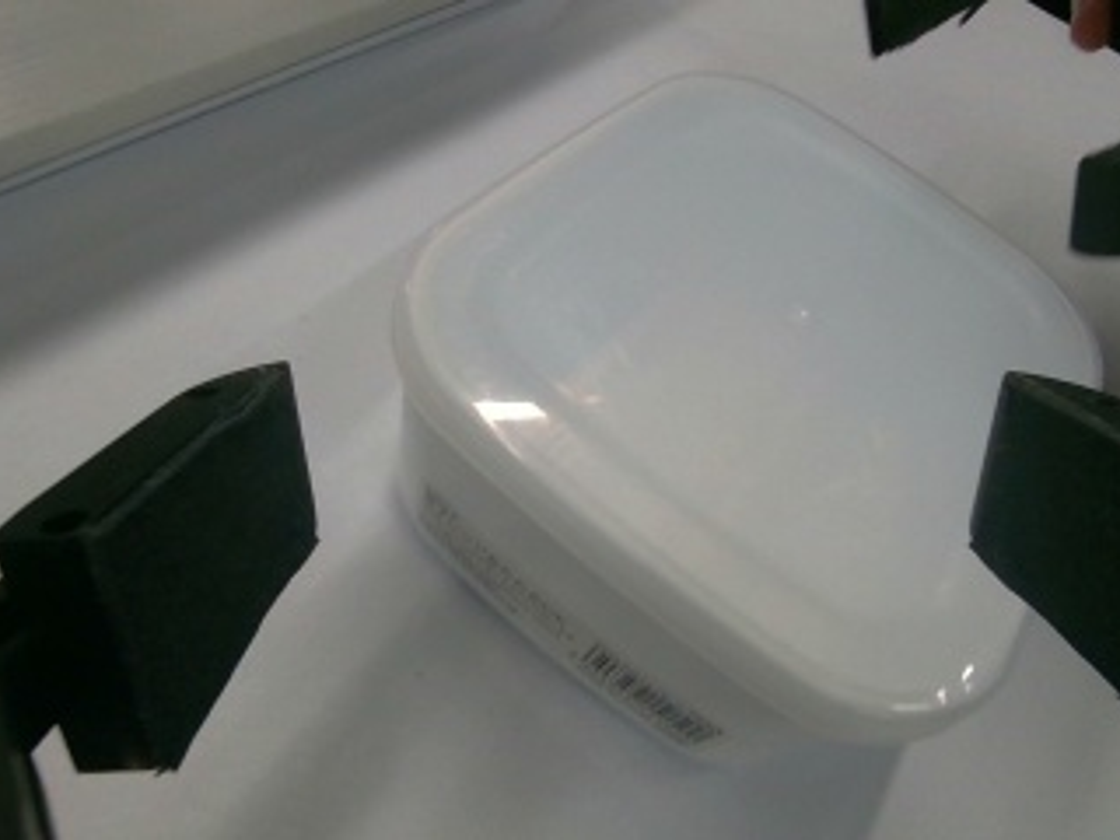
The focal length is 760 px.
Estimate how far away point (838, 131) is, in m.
0.174
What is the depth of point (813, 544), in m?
0.116
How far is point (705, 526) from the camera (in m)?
0.111
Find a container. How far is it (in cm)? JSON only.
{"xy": [719, 323], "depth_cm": 13.4}
